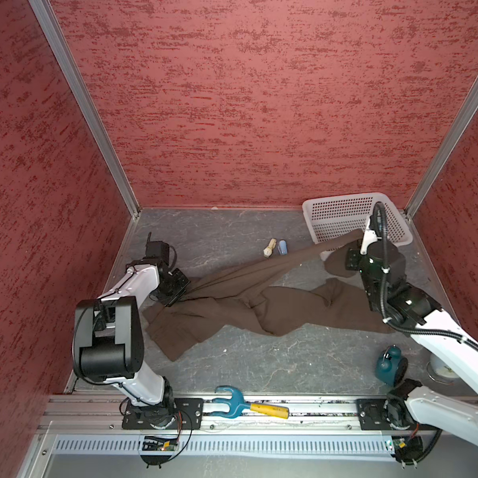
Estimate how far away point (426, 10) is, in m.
0.729
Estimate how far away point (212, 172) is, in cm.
112.5
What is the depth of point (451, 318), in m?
0.508
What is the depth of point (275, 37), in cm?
76.7
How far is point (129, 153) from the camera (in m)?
1.062
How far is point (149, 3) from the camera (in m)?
0.718
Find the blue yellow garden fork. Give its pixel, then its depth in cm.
(236, 400), 76.9 cm
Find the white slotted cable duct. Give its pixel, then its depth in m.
(287, 446), 0.715 m
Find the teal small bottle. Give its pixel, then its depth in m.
(386, 367), 0.762 m
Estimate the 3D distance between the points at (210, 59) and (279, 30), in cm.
20.2
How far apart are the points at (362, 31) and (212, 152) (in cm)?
58.2
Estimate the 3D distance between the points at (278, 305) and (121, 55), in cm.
86.4
